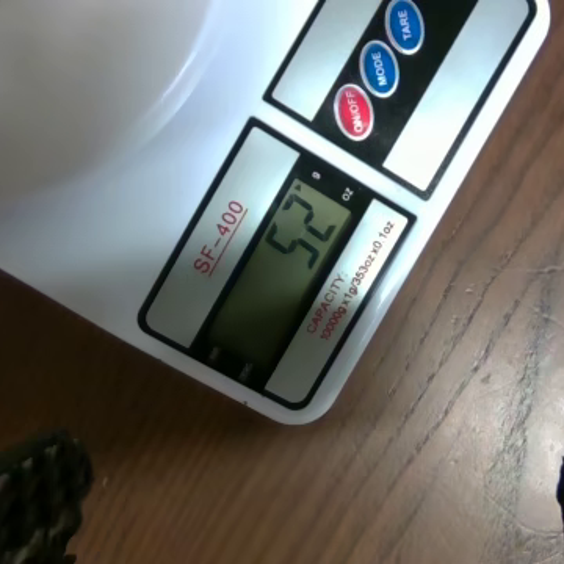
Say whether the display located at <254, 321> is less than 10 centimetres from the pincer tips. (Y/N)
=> Y
